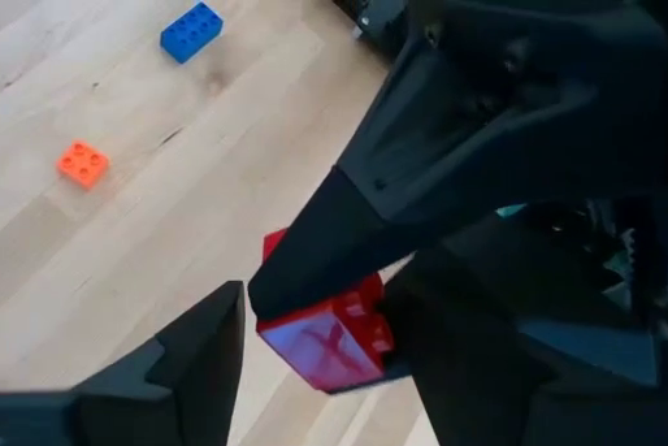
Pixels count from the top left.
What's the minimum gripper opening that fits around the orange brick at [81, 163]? 3.7 cm
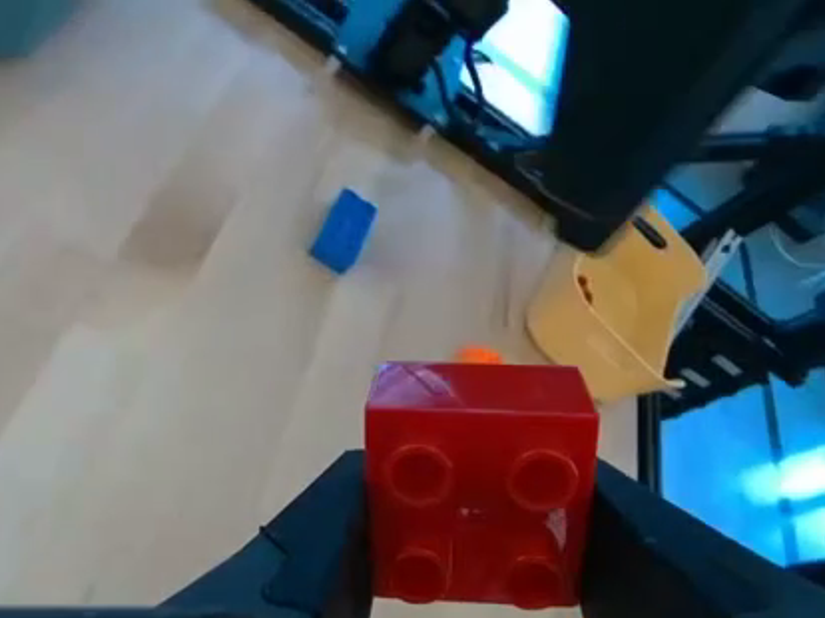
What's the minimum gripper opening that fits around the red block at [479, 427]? 3.0 cm
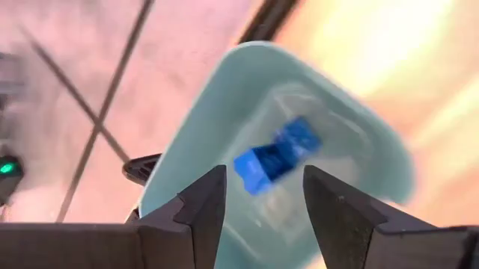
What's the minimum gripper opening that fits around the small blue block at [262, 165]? 4.0 cm
